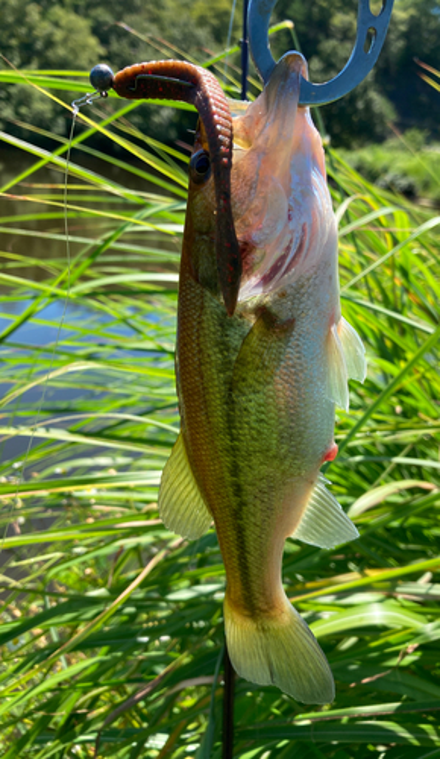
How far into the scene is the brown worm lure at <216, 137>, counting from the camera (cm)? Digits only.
33.0

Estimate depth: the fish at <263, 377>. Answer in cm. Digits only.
39.9

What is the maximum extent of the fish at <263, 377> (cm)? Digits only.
28.7

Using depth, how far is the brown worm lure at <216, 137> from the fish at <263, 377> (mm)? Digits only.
116

